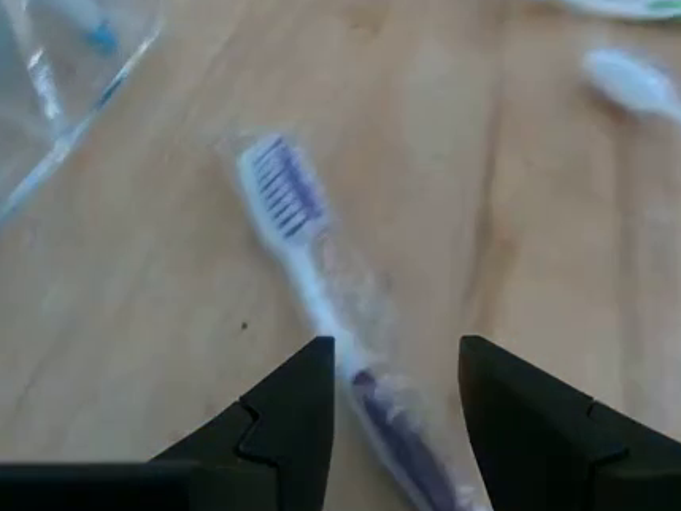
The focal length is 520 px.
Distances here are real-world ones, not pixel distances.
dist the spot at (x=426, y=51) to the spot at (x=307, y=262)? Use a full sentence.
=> Measured point to point, the spot at (x=426, y=51) and the spot at (x=307, y=262) are 104 mm apart.
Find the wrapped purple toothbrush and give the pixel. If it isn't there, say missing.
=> (x=310, y=275)
